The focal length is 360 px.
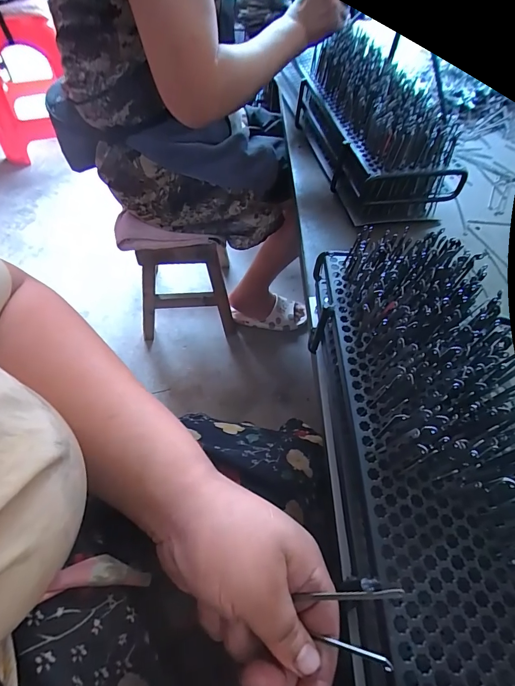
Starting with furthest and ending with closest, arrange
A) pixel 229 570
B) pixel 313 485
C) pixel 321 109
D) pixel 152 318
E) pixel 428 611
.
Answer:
pixel 152 318, pixel 321 109, pixel 313 485, pixel 428 611, pixel 229 570

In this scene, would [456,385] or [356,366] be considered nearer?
[456,385]

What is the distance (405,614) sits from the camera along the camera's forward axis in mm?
209

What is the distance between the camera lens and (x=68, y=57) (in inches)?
21.85

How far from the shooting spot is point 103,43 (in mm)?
541

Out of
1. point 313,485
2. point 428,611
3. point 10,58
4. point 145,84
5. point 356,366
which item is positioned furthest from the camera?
point 10,58

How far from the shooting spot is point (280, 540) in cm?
19.7

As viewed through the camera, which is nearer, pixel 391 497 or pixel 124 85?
pixel 391 497

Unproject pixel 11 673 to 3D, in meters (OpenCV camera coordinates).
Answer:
(-0.108, 0.145, 0.159)

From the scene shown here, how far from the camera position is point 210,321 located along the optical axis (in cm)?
103.7

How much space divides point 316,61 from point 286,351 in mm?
650

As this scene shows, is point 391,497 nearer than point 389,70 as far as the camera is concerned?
Yes

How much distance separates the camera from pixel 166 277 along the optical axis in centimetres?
114.4

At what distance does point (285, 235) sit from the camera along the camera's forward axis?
34.25 inches

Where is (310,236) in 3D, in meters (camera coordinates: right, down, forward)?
(0.077, -0.155, 0.527)

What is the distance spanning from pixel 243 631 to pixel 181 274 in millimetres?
1036

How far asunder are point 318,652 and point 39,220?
1.60 metres

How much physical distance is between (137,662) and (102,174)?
2.314 feet

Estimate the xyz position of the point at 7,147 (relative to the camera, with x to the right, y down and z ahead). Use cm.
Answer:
(-94.5, -73.9, 136.9)

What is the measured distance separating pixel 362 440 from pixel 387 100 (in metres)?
0.49

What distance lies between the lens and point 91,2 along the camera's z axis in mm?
487

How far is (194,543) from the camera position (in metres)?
0.19

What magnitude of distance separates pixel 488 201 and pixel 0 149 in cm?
164.2
